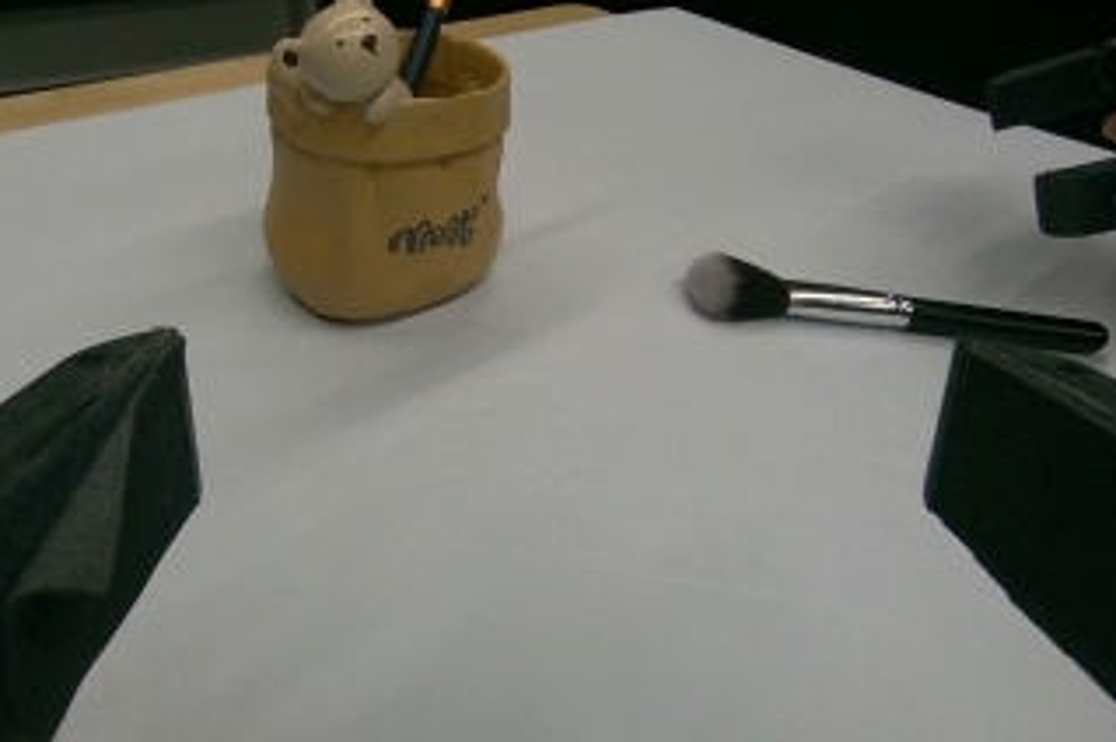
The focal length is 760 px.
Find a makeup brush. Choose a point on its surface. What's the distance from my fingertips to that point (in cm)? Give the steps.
Where the fingertips would meet: pixel (553, 367), depth ≈ 11.2 cm
Makeup brush: pixel (876, 309), depth ≈ 27.8 cm
Ahead = object depth - fingertip depth = 27.8 - 11.2 = 16.6 cm
Right of the fingertips ≈ 13.5 cm
Down from the fingertips ≈ -1.1 cm
Total distance = √(ahead² + right² + down²) = √(16.6² + 13.5² + (-1.1)²) = 21.4 cm
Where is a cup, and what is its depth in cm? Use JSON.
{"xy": [386, 201], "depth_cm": 23.2}
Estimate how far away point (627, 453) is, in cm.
22.2
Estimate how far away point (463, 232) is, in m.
0.254
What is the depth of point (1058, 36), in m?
0.829
